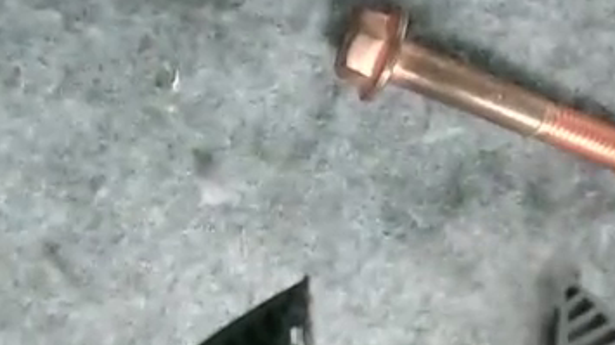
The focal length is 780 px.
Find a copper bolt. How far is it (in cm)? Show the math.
Position in the image: (492, 99)
Opposite edges: (342, 43), (610, 120)
Apparent size = √((610 − 342)² + (120 − 43)²) = 279 px
Physical size ≈ 6.2 cm
Depth = focal length × physical size ÷ apparent size = 780 × 6.2 ÷ 279 = 17.3 cm
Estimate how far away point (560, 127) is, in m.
0.166
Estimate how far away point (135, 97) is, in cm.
16.8
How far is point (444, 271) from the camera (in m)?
0.179
